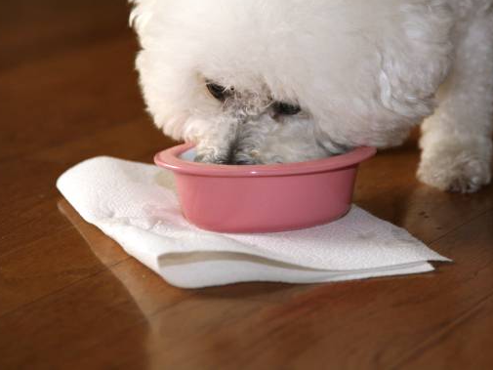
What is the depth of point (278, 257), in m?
1.297
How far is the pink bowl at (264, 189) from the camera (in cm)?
130.9
